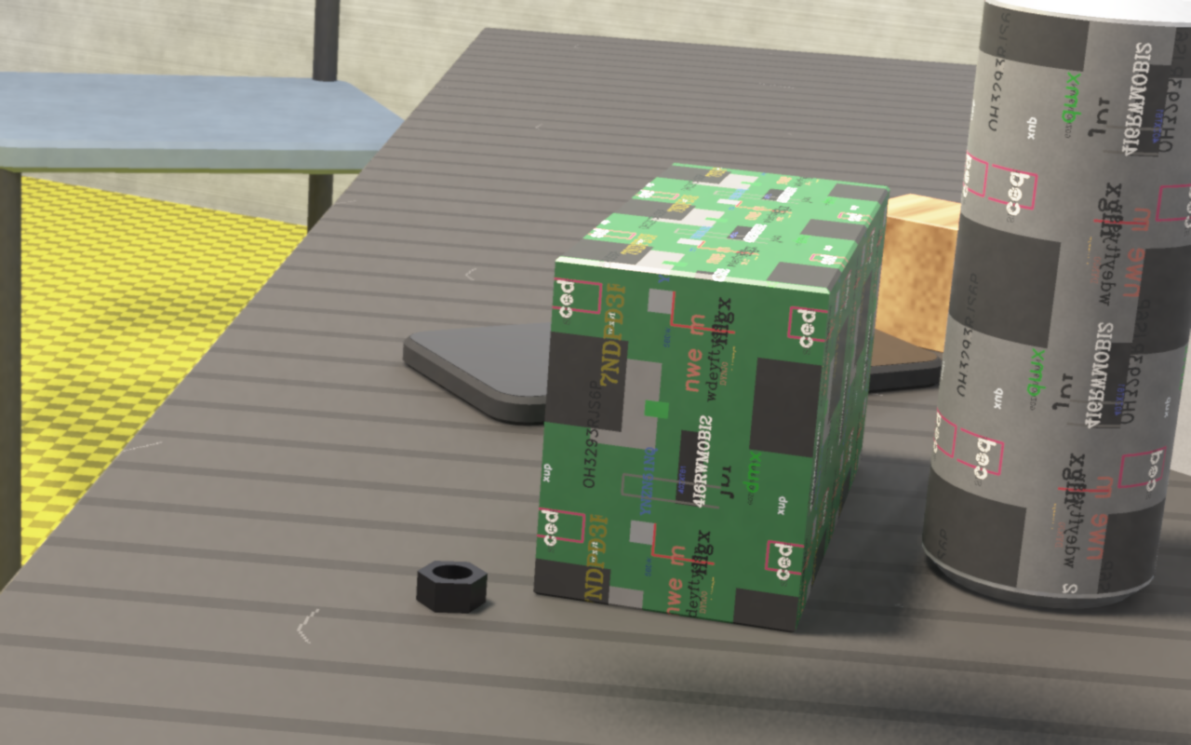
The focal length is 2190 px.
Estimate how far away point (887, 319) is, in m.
0.707
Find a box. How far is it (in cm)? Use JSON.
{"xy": [708, 394], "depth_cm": 45.1}
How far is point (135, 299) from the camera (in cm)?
329.7
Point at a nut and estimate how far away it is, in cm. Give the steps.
Location: (451, 587)
Edges: (417, 585), (486, 588)
Size in the image = sqrt((486 - 417)^2 + (588 - 585)^2) = 69 px
Real size ≈ 1.4 cm
Depth = focal length * real size / size in the image = 2190 * 1.4 / 69 = 44.4 cm
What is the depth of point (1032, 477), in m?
0.475
